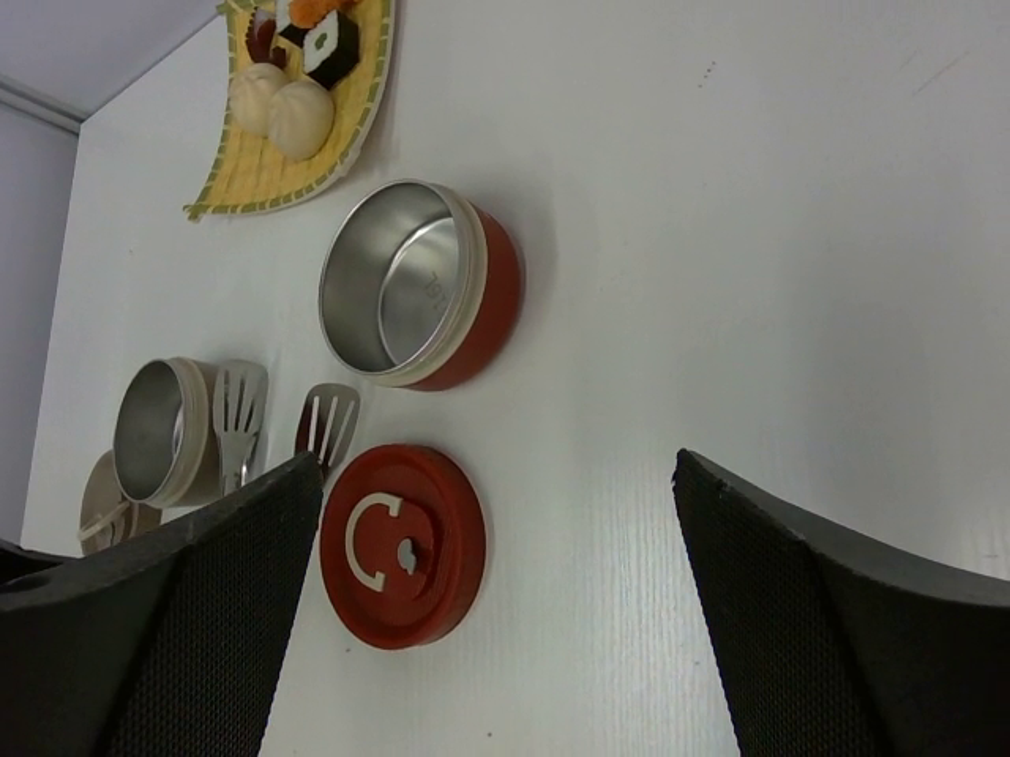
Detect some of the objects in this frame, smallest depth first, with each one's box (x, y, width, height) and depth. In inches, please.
1. red round lid: [320, 445, 166, 205]; 13.7 in
2. red metal food container: [319, 181, 203, 210]; 15.0 in
3. slotted spatula: [295, 383, 66, 96]; 16.8 in
4. sushi roll: [303, 11, 57, 79]; 17.7 in
5. white steamed bun: [268, 80, 67, 81]; 17.8 in
6. slotted spatula: [213, 361, 55, 134]; 18.6 in
7. white steamed bun: [229, 63, 60, 74]; 19.4 in
8. yellow woven tray: [183, 0, 212, 221]; 20.8 in
9. beige round lid: [79, 451, 82, 104]; 21.4 in

